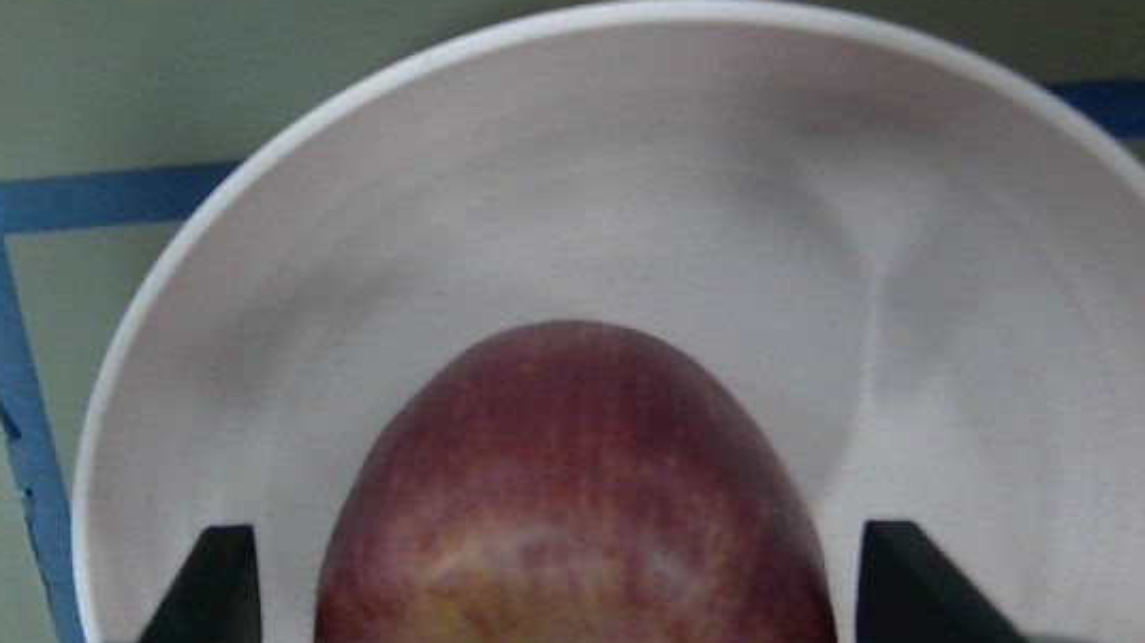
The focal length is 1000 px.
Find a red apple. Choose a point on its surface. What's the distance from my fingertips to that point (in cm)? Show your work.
Where the fingertips would meet: pixel (555, 550), depth ≈ 15.9 cm
Red apple: pixel (577, 626), depth ≈ 12.0 cm
Ahead = object depth - fingertip depth = 12.0 - 15.9 = -3.9 cm
Right of the fingertips ≈ 0.0 cm
Down from the fingertips ≈ 0.0 cm
Straight-line distance = √(ahead² + right² + down²) = √((-3.9)² + 0.0² + 0.0²) = 3.9 cm
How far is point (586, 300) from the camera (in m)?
0.179
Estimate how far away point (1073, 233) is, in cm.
15.0
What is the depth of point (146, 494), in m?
0.183
